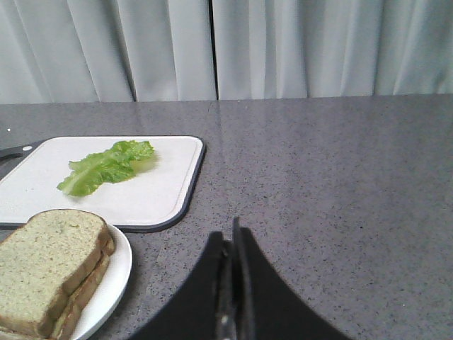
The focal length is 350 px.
- Question for the scene: gripper goes 100 mm ahead in its facing direction — is the bread @ <54, 258> still beyond it? Answer yes or no.
- Yes
- Tell me the sideways offset of the bread @ <54, 258> relative to the end effector. (Unit: mm) Tell me briefly.
- 167 mm to the left or so.
- Wrist camera view: which way, up or down, to aim the gripper at the bread @ <54, 258>? Tell me briefly.
- Down, in the image.
